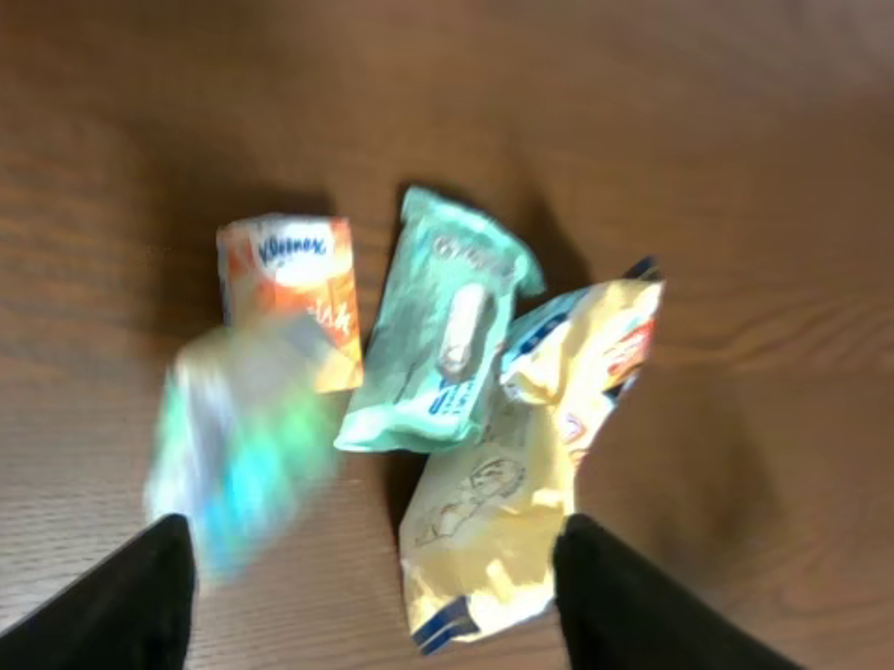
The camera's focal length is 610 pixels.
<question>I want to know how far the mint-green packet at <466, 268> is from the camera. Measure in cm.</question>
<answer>About 27.4 centimetres from the camera.</answer>
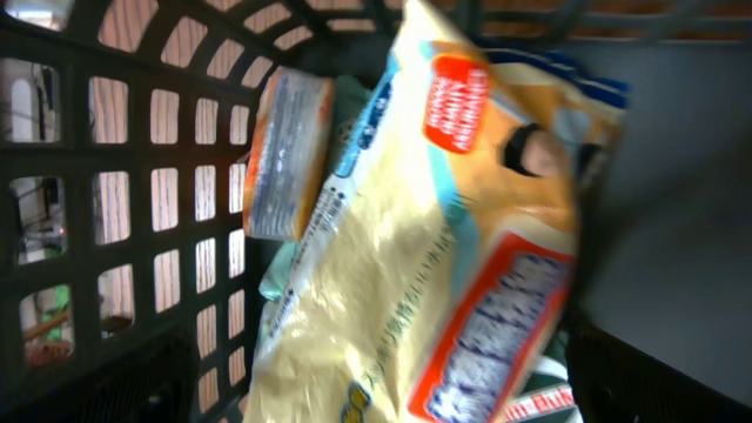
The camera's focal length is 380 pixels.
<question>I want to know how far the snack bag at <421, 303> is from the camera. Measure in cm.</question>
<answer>About 15.4 centimetres from the camera.</answer>
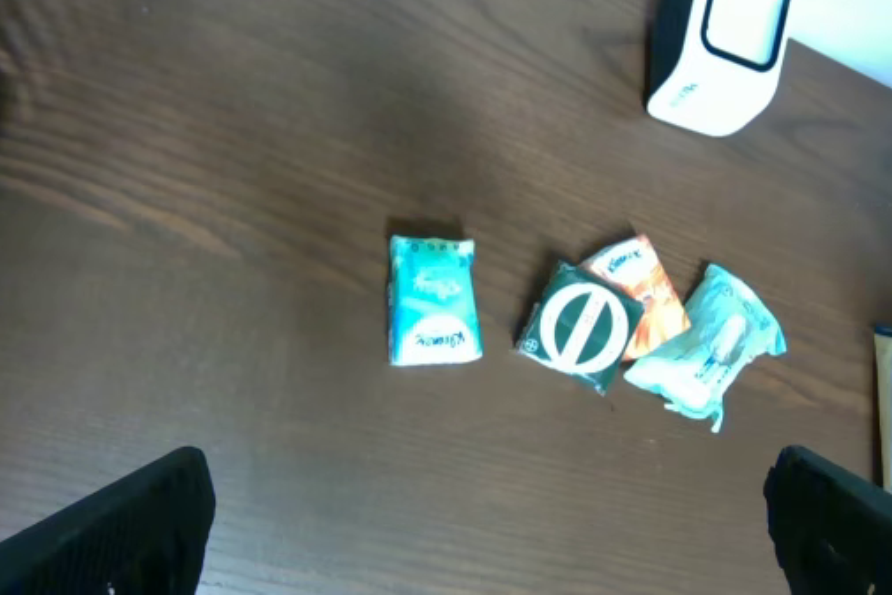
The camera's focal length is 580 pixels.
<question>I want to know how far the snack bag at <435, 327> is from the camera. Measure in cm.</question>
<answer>About 32.9 centimetres from the camera.</answer>
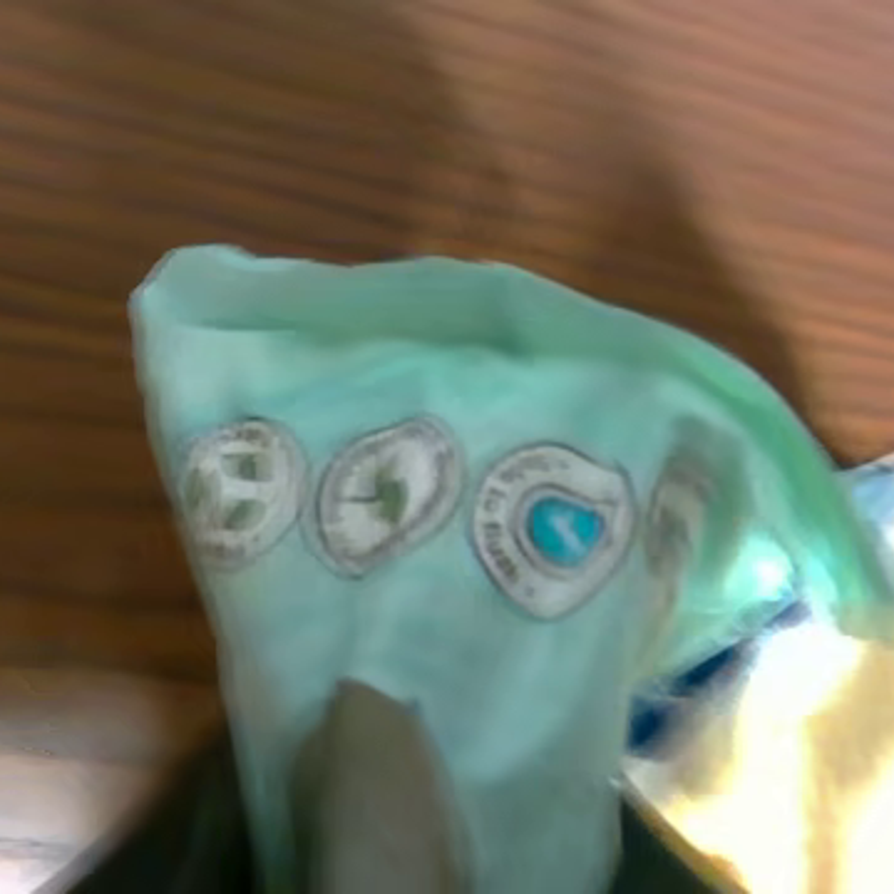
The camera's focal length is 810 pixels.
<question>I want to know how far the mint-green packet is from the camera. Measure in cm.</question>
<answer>About 10.5 centimetres from the camera.</answer>
